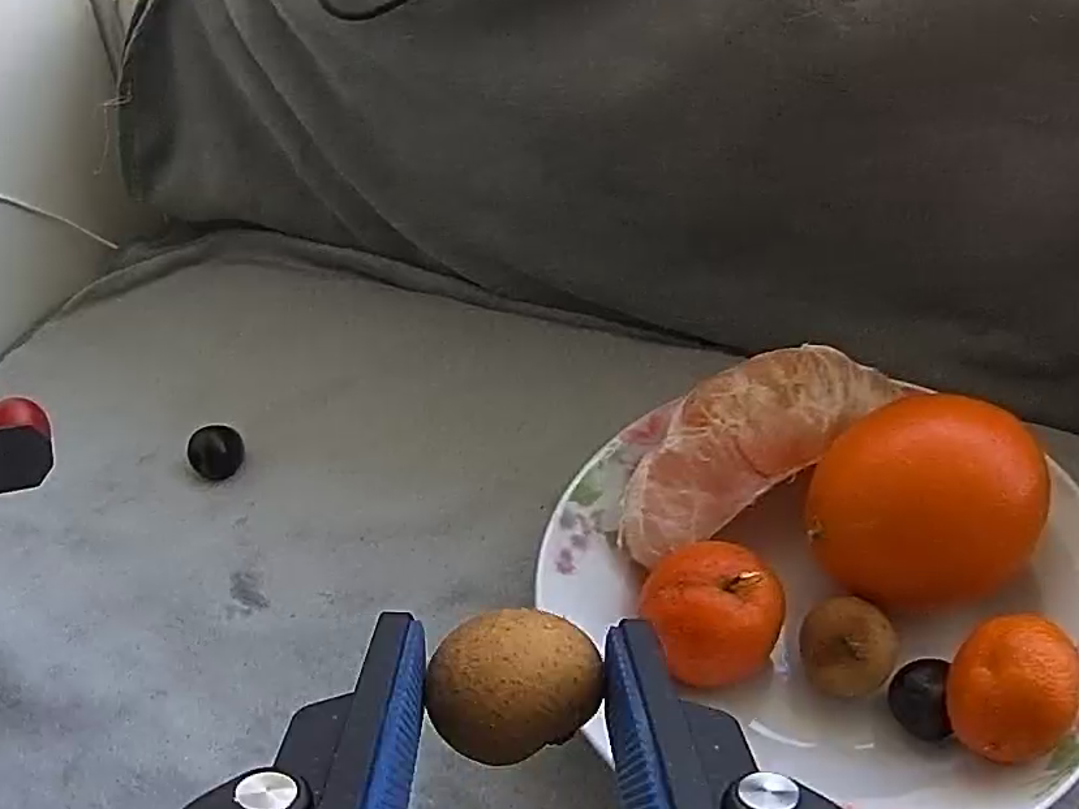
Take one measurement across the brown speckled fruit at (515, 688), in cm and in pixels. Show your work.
True size: about 2.2 cm
Endpoints: (480, 615), (543, 746)
Size in the image = sqrt((543 - 480)^2 + (746 - 615)^2) = 145 px
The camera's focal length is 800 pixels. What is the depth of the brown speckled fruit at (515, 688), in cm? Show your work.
Depth = focal length * true size / size in the image = 800 * 2.2 / 145 = 12.1 cm
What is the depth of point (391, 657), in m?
0.107
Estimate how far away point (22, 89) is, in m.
0.422
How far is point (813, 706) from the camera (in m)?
0.205
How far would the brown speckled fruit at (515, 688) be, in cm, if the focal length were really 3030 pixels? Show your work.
Depth = focal length * true size / size in the image = 3030 * 2.2 / 145 = 46.0 cm
